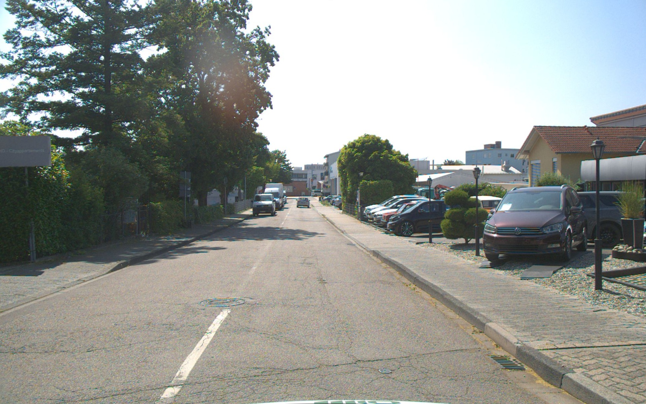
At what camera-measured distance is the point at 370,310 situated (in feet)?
25.1

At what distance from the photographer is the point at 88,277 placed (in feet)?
37.1

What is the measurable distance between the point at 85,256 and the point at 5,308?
24.0 feet

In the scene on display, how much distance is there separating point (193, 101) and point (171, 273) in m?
21.2

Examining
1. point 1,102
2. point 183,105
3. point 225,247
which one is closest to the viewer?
point 225,247

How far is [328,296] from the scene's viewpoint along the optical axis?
8891mm

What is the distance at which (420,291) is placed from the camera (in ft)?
31.7

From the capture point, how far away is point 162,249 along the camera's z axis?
676 inches

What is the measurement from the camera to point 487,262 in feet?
40.4

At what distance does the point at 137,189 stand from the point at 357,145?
25.0 meters

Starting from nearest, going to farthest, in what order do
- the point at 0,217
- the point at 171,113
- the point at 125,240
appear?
the point at 0,217 → the point at 125,240 → the point at 171,113

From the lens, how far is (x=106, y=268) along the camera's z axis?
41.2ft

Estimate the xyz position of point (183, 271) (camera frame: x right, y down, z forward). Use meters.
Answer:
(-3.17, 1.52, 11.94)

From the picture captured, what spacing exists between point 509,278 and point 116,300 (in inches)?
275

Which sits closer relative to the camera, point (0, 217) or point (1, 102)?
point (0, 217)

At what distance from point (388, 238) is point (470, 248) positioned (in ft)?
23.0

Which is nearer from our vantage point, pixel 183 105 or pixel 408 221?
pixel 408 221

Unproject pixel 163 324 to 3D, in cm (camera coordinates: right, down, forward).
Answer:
(-208, 150, 684)

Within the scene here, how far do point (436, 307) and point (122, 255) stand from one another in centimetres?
1017

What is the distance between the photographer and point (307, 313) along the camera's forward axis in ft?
24.4

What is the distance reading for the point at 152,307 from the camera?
25.9 ft

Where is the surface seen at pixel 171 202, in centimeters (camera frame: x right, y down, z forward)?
(-791, 20, 2745)

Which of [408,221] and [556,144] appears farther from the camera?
[556,144]
